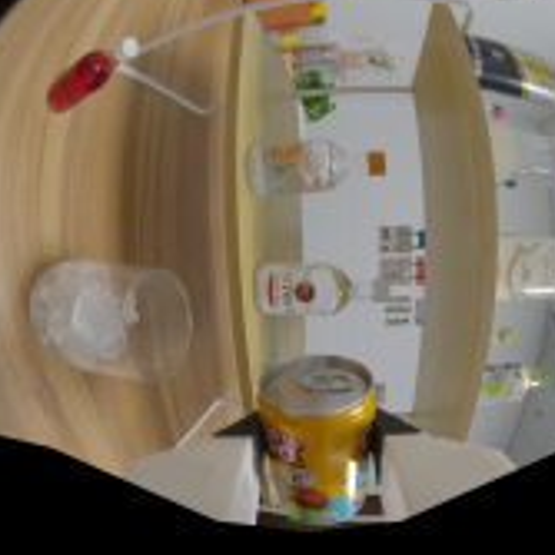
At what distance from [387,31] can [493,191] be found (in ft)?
4.429

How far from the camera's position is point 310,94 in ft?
1.117

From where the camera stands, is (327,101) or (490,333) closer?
(490,333)

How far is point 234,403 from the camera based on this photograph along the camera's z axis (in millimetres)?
482

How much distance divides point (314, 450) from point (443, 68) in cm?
27.6

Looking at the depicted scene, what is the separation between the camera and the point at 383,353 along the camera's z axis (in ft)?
6.518

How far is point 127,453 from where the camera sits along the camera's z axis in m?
0.247

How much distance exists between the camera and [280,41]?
0.542m

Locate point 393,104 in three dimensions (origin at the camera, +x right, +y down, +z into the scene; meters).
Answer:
(0.793, -1.234, 1.673)

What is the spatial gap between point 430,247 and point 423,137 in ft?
0.432

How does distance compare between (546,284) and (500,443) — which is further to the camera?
(500,443)

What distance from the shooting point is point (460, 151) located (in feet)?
0.554

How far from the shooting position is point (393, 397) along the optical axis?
2.019 metres

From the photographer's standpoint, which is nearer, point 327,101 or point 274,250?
point 274,250

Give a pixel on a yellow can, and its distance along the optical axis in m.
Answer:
[317, 437], 0.096 m

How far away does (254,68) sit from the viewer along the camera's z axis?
0.194 meters

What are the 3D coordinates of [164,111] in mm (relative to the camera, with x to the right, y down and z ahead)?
(-153, -213, 312)

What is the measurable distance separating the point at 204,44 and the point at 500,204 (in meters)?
2.105

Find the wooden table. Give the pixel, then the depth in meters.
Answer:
(137,197), 0.293 meters
